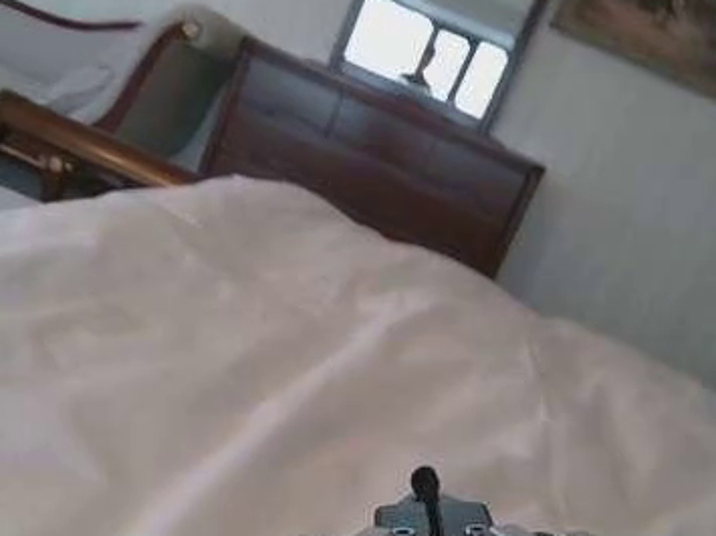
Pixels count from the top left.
> Say which is nearer to the lens: the spot at (448, 21) or the spot at (132, 57).
The spot at (132, 57)
> Say which is nearer to the lens: the spot at (414, 204) or the spot at (341, 522).
The spot at (341, 522)
> Say which is nearer to the lens: the spot at (628, 93) or the spot at (136, 41).
The spot at (136, 41)
> Does the spot at (557, 21) lie beyond 4.2 metres of the camera? Write 1 for yes and 0 for no.
0
> In the actual world, the spot at (557, 21) is how far from the spot at (136, 41)?
About 1.61 metres
> Could you tell me how far apart the spot at (132, 57) and the spot at (628, 93) really are?
About 1.89 metres
